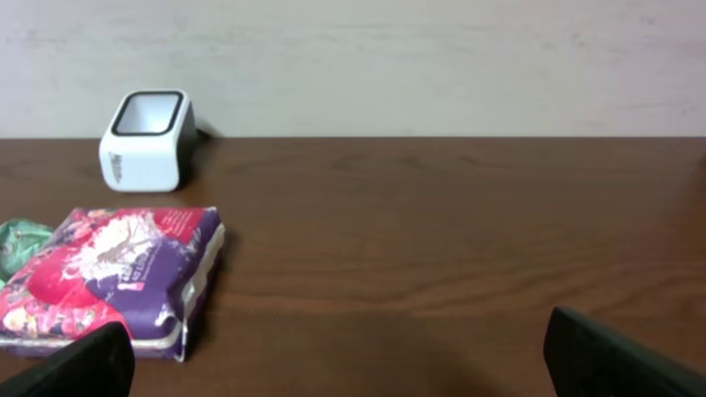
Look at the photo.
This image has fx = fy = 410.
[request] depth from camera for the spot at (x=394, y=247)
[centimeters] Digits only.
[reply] 39.2
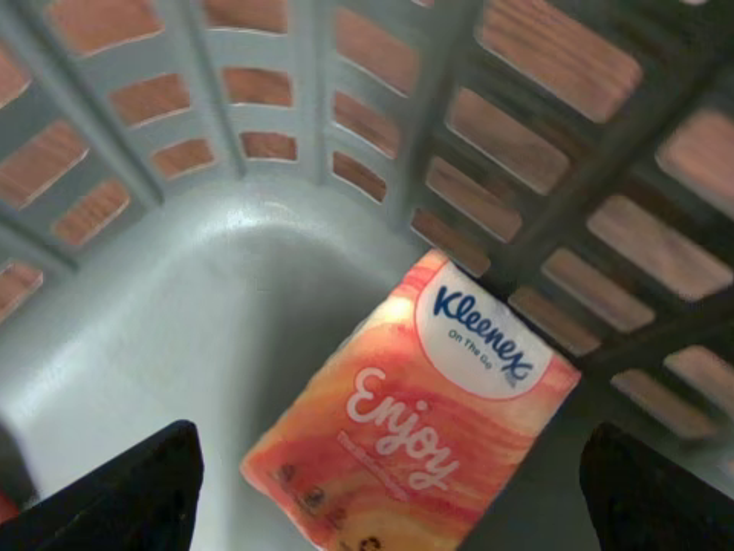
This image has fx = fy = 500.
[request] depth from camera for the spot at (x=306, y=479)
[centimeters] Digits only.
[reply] 11.3
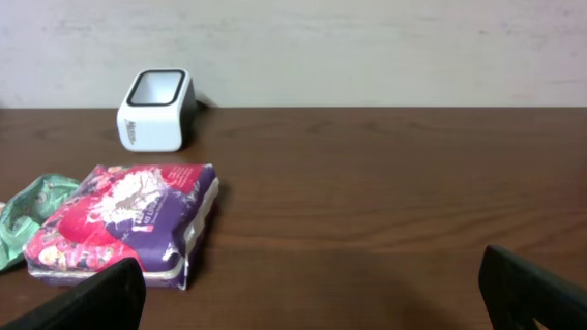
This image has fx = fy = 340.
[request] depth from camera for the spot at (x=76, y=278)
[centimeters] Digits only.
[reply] 26.9
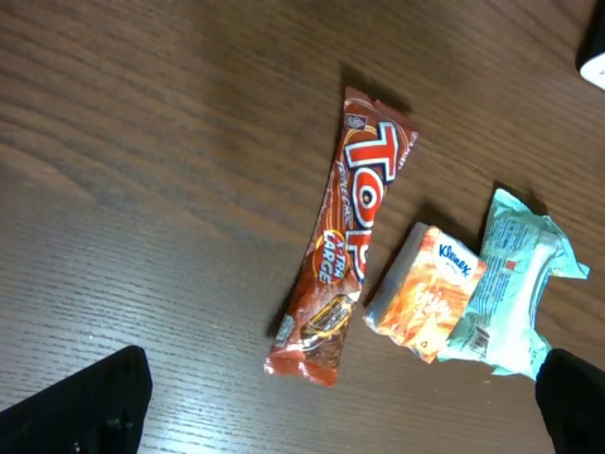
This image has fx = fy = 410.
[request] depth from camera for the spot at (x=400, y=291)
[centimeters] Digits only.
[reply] 24.0
